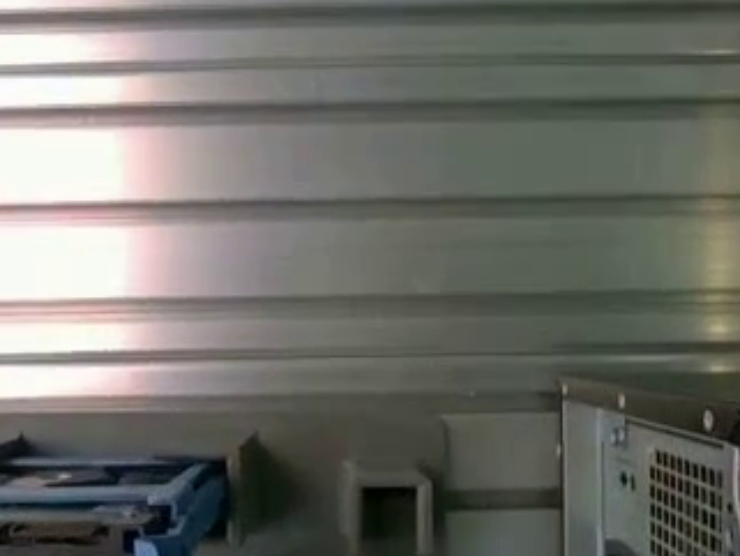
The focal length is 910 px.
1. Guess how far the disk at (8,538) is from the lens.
Roughly 21.4 cm.
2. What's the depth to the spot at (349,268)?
Roughly 37.5 cm.
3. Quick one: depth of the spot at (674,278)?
Roughly 38.0 cm.
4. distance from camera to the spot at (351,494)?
Roughly 32.3 cm.
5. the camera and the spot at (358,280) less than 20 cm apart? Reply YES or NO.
NO.
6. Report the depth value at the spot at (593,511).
Roughly 35.7 cm.
